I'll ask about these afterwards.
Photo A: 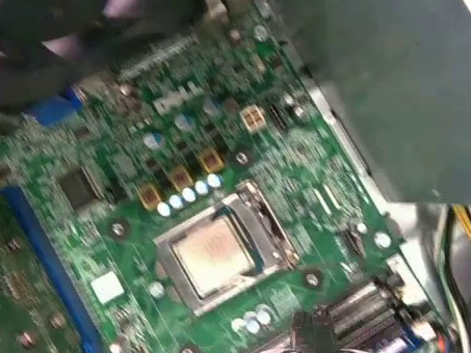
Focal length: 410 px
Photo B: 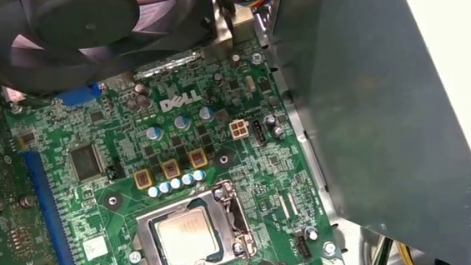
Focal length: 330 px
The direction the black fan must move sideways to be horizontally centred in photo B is right.
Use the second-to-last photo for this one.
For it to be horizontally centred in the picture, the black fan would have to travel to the right.
